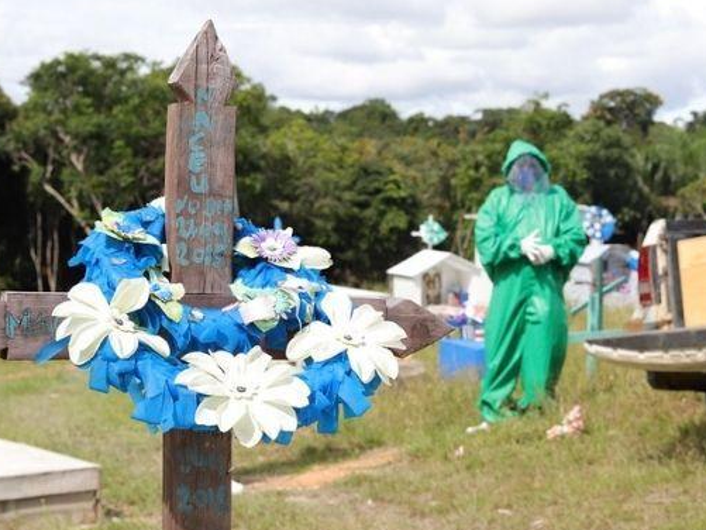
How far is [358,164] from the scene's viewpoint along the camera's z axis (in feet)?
97.9

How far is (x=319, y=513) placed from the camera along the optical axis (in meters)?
6.84

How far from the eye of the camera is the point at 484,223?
9400 mm

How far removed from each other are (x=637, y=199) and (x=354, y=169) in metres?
10.4

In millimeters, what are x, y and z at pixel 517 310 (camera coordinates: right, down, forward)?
(1208, 336, 9315)

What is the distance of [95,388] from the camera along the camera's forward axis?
2959mm

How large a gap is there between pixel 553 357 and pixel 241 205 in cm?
1616

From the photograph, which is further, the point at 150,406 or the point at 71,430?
the point at 71,430

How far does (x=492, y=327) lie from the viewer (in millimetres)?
9433

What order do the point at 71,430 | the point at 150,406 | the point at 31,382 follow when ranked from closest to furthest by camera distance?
the point at 150,406
the point at 71,430
the point at 31,382

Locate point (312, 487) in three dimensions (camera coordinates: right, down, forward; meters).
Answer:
(-0.26, 1.41, 8.08)

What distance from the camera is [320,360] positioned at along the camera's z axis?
3.24m

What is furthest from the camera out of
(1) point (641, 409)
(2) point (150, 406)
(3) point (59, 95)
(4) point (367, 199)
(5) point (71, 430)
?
(4) point (367, 199)

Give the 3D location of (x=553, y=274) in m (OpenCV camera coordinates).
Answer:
(1.47, 0.07, 9.32)

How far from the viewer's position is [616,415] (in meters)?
8.59

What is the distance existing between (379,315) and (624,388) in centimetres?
641

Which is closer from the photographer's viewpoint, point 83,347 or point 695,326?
point 83,347

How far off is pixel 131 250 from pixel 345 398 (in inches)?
26.3

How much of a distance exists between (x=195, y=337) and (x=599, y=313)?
923cm

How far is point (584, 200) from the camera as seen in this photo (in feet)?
105

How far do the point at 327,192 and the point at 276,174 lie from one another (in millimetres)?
2133

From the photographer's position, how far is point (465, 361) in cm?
1217

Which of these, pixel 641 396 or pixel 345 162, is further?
pixel 345 162
